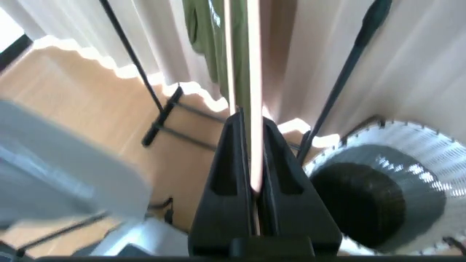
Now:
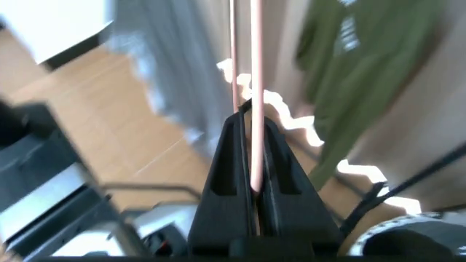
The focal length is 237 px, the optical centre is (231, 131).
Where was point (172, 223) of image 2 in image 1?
[130, 244]
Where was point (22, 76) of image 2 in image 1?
out of view
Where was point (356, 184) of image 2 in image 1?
[291, 140]
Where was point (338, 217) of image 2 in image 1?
hidden
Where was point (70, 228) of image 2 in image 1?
out of view
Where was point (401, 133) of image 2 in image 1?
[306, 83]
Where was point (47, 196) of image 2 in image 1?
out of view
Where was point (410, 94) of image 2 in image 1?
[297, 47]
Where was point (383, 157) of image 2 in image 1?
[302, 108]
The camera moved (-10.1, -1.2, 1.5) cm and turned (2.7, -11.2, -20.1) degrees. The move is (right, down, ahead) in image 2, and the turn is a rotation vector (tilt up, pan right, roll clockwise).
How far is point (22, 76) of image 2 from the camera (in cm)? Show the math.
Same point in image 1: out of view, so can't triangulate
Estimated depth ≈ 162.4 cm
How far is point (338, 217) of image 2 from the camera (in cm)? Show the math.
Same point in image 1: hidden, so can't triangulate
Estimated depth ≈ 97.3 cm
